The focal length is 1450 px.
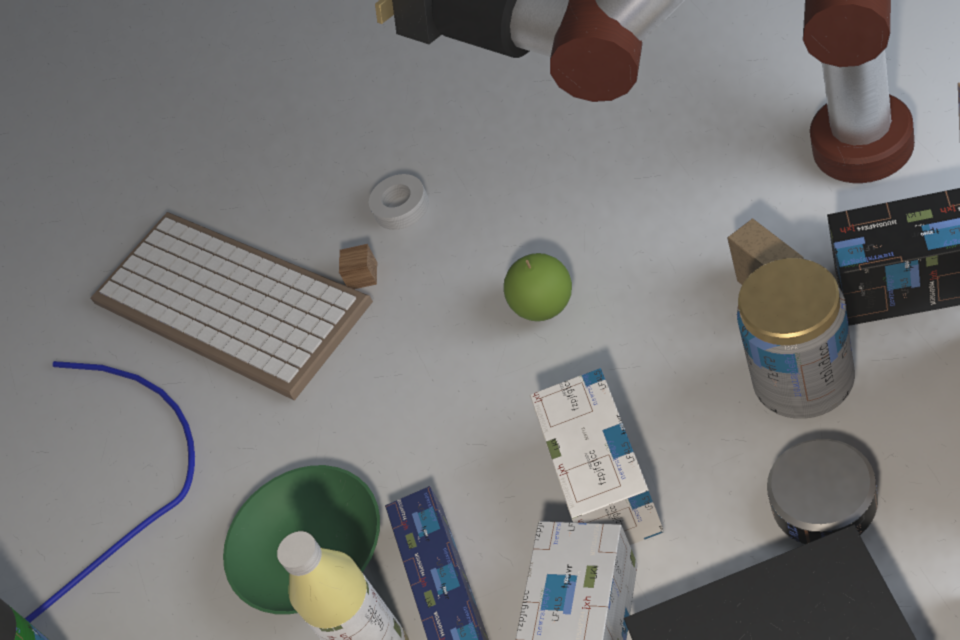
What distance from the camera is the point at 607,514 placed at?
1.166 metres

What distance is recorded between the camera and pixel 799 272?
1.177 m

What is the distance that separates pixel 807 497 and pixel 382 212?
0.561 m

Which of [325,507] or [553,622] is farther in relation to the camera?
[325,507]

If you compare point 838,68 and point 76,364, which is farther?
point 76,364

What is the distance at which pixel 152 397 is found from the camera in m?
1.461

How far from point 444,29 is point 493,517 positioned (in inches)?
16.68

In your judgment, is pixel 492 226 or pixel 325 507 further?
pixel 492 226

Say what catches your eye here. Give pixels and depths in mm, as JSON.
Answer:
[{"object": "block", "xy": [358, 266], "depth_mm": 1448}, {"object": "box", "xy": [595, 456], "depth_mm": 1186}]

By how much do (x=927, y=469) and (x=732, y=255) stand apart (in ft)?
0.858

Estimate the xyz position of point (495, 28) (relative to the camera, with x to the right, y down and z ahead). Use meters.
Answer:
(0.013, -0.242, 1.208)

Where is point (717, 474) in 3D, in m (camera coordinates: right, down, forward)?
(0.201, 0.131, 1.227)

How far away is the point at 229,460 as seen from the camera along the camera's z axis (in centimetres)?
138.4

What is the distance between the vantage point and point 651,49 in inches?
61.47

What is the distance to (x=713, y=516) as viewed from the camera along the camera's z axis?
1.204 m

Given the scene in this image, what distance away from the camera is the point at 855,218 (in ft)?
4.105

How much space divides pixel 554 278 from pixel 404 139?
33.0 cm

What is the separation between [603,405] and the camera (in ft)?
3.983
